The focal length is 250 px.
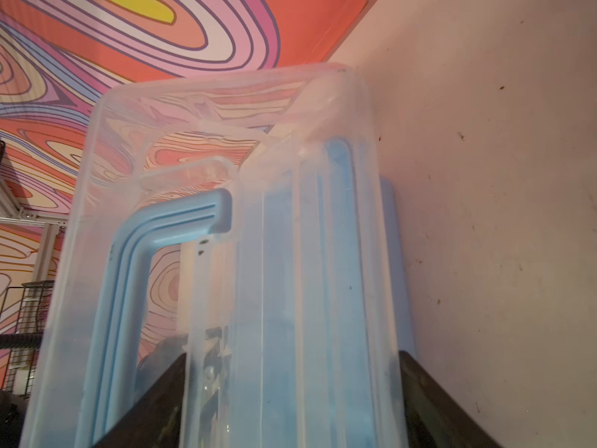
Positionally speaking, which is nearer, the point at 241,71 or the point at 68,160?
the point at 241,71

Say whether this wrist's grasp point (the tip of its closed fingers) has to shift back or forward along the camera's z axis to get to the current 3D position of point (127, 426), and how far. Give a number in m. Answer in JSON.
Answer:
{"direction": "back", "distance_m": 0.033}

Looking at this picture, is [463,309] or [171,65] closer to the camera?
[463,309]

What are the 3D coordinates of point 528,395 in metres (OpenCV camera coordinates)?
(0.123, 0.086, 0.139)

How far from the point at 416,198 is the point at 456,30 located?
12.3 cm

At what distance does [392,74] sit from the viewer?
23.9 cm

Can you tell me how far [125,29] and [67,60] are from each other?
112 mm

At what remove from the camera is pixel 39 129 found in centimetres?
45.2

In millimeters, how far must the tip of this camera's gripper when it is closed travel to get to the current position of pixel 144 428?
47

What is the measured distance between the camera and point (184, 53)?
0.345m

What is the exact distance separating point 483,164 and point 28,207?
41.82 inches

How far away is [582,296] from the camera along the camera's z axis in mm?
128

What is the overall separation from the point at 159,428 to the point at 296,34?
391 millimetres

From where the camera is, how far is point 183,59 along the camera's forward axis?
0.352 metres

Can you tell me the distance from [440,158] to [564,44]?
0.079 metres

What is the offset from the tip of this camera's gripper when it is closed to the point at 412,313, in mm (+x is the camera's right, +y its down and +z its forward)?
(92, 14, 100)

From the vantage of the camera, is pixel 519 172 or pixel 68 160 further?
pixel 68 160

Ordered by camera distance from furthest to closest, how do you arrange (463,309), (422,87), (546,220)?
(422,87) > (463,309) > (546,220)

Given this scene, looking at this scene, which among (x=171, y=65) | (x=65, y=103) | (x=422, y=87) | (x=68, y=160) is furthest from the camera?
(x=68, y=160)

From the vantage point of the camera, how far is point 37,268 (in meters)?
0.660

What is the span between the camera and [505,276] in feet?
0.502

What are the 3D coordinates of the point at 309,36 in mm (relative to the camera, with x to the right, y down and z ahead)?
(14, -234, 334)

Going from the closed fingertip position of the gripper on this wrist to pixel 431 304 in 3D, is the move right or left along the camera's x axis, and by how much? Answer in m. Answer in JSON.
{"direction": "right", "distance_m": 0.100}

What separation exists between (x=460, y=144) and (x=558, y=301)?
0.104 metres

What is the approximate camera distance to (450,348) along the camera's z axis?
6.74 inches

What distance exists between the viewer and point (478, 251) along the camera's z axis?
16.6 cm

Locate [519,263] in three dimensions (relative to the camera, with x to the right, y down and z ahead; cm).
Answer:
(12.7, 2.1, 14.9)
